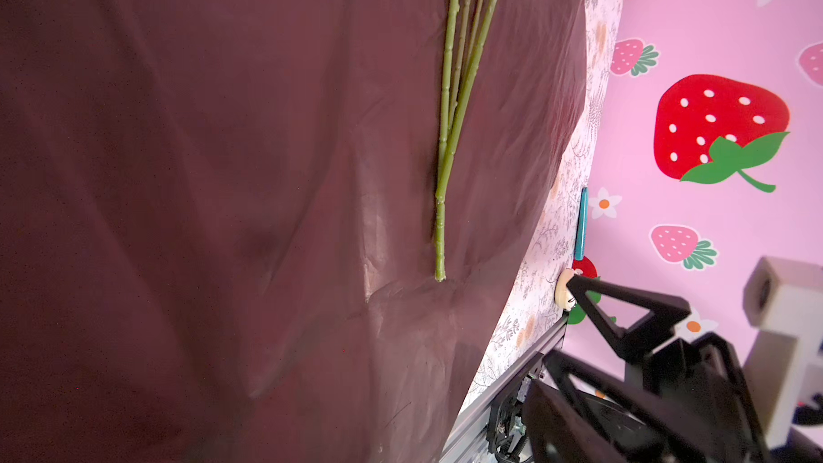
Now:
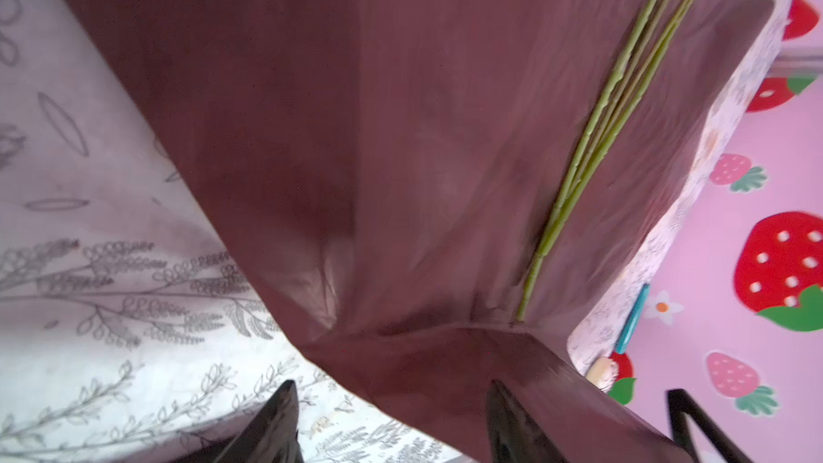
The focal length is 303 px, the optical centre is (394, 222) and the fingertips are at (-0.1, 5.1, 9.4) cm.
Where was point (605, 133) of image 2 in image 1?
[470, 44]
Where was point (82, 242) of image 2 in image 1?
out of view
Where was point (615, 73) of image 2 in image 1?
out of view
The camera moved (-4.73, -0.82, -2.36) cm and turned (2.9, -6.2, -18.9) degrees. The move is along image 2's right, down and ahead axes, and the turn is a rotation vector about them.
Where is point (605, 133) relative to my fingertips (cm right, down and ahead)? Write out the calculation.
In image 1: (470, 44)
Lens distortion: small, but non-square pixels can throw off triangulation
Estimated depth: about 22.4 cm
Right of the camera: about 15.7 cm
Down from the camera: about -6.2 cm
Offset = (right, down, depth) - fingertips = (15.7, -6.2, 22.4) - (-0.1, 5.1, 9.4) = (15.8, -11.3, 13.0) cm
Between the fingers? no
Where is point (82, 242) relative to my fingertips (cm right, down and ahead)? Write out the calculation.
In image 1: out of view, so can't triangulate
Estimated depth: about 8.1 cm
Right of the camera = (x - centre x) * depth / focal length = (82 - 394) * 8.1 / 303 = -8.3 cm
Down from the camera = (y - centre y) * depth / focal length = (242 - 222) * 8.1 / 303 = 0.5 cm
Offset = (right, down, depth) - fingertips = (-8.3, 0.5, 8.1) - (-0.1, 5.1, 9.4) = (-8.2, -4.6, -1.3) cm
Between the fingers? no
